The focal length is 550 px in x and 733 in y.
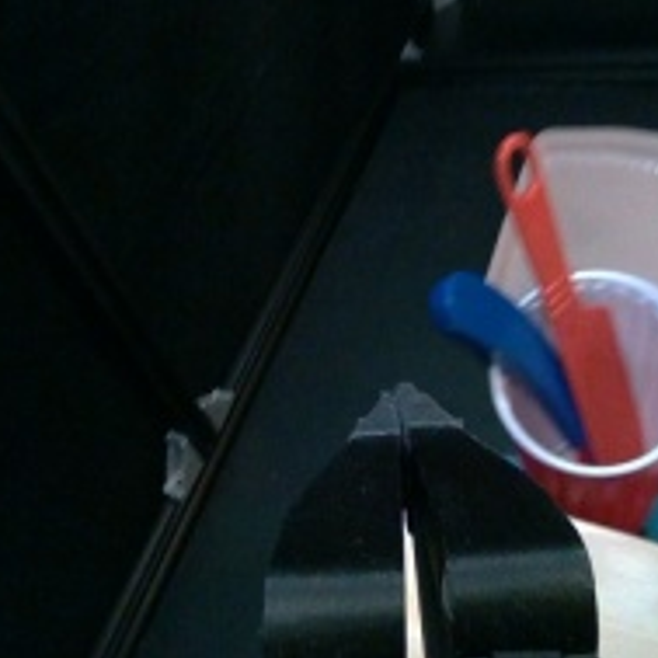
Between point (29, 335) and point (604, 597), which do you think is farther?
point (29, 335)

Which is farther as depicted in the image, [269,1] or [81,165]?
[269,1]

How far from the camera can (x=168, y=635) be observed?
38.6 centimetres

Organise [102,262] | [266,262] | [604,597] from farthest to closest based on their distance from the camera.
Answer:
1. [266,262]
2. [102,262]
3. [604,597]

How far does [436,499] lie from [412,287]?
38.8 cm

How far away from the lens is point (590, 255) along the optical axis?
42.6 cm

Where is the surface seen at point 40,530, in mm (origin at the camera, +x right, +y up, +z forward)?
(-179, -94, 350)

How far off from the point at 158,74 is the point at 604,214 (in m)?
0.361

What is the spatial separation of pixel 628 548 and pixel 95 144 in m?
0.337

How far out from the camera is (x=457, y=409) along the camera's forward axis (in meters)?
0.397

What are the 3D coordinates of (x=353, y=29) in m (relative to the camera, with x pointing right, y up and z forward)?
(0.026, 0.234, 0.564)

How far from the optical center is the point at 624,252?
41.7 cm

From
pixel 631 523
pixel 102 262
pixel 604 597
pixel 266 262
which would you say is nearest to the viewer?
pixel 604 597

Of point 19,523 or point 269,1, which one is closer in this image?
point 19,523

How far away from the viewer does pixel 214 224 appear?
17.23 inches

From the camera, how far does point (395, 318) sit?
46.3cm

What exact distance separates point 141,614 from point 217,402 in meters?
0.128

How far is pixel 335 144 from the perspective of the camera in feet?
1.847

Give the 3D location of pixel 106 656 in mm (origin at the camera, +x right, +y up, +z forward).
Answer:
(-153, -169, 385)

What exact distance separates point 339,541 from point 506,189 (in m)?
0.218

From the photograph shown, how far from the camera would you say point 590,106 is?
0.522 metres

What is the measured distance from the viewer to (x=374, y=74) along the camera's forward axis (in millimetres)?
610

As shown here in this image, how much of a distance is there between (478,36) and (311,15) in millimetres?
243
